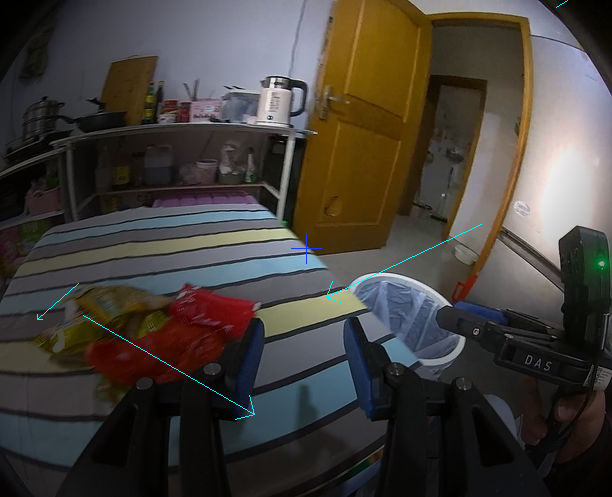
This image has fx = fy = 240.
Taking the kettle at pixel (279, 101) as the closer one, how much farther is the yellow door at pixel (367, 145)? Estimated 39.1 centimeters.
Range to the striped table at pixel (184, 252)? Looks like 34.2 centimeters.
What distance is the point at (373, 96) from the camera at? Maybe 102.1 centimeters.
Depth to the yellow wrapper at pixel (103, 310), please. About 13.4 centimeters from the camera.
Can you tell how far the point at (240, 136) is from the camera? Somewhere near 102.5 centimeters.
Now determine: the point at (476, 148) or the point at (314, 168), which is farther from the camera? I'd go with the point at (476, 148).
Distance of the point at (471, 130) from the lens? Maybe 215.8 centimeters.
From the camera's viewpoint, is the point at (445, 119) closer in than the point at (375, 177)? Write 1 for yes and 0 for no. 0
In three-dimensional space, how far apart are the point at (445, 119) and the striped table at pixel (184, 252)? About 356.8 centimeters.
